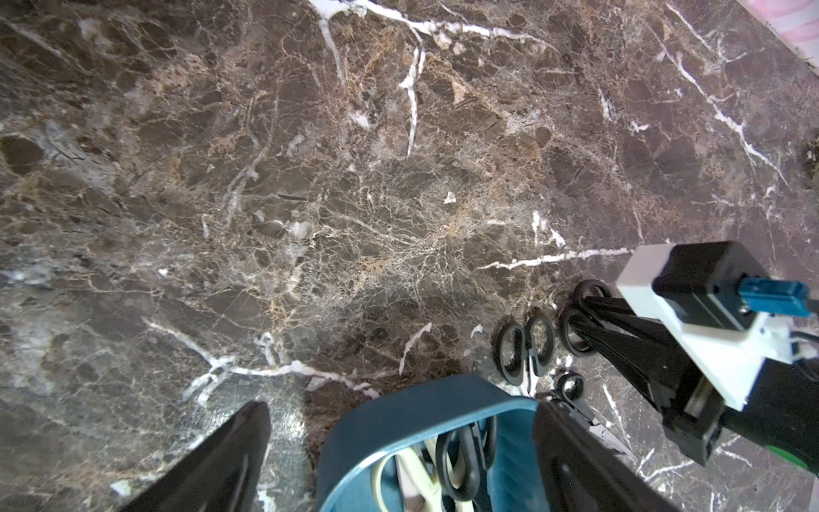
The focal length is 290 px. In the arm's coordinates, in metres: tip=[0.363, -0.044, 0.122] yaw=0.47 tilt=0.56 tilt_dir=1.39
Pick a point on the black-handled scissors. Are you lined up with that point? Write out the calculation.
Black-handled scissors: at (533, 353)
Going straight down, the gripper lands at: (343, 329)
Offset right in the image ≈ 0.159 m
Offset up in the image ≈ -0.033 m
Image right, in the arm's axes = (cos(yaw), sin(yaw)) = (cos(0.47), sin(0.47)) = (0.892, 0.453)
Image up, in the arm's axes = (-sin(yaw), cos(yaw)) = (-0.453, 0.892)
Move = offset right * image right + offset up * image up = 0.159 * (0.892, 0.453) + (-0.033) * (-0.453, 0.892) = (0.157, 0.043) m
Goal = tip + move = (0.363, -0.044) + (0.157, 0.043) = (0.520, -0.001) m
Length of the move = sqrt(0.157^2 + 0.043^2) = 0.163 m
Lined up (within 0.02 m)? 0.163 >= 0.02, so no
